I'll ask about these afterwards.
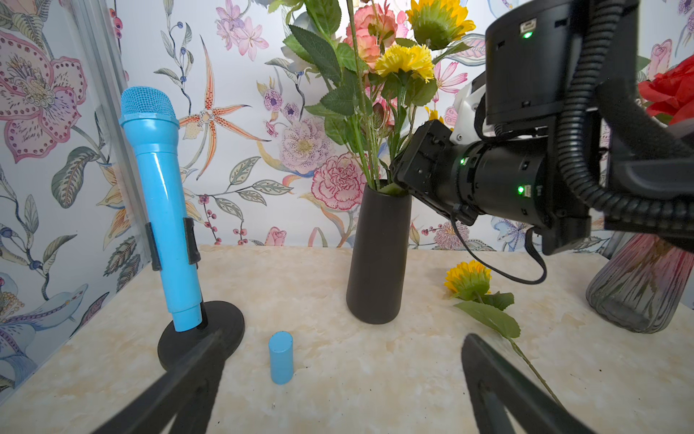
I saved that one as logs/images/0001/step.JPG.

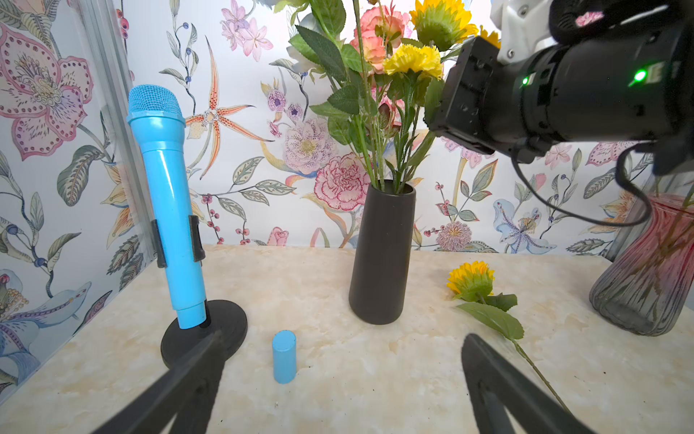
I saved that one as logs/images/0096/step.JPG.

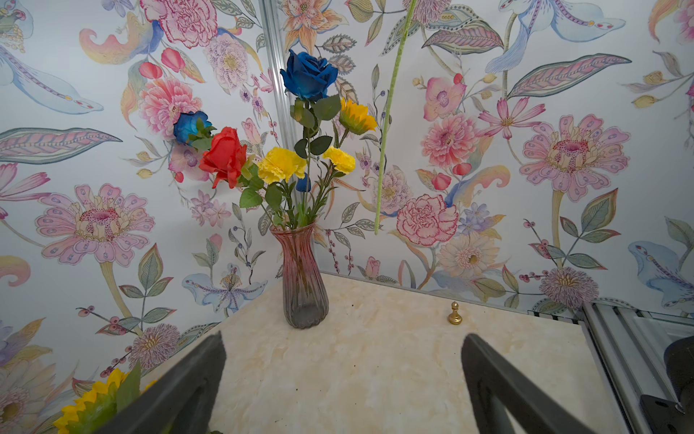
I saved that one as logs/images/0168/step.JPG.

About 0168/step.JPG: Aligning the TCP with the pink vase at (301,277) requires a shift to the left.
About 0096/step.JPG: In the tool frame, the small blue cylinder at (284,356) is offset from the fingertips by 7.1cm to the left, 19.2cm down and 12.7cm forward.
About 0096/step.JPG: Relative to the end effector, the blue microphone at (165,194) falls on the left.
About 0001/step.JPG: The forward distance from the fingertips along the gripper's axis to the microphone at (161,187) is 16.5cm.
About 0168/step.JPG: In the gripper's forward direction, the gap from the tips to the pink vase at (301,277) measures 34.0cm.
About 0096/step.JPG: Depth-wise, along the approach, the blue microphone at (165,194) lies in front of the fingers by 16.3cm.
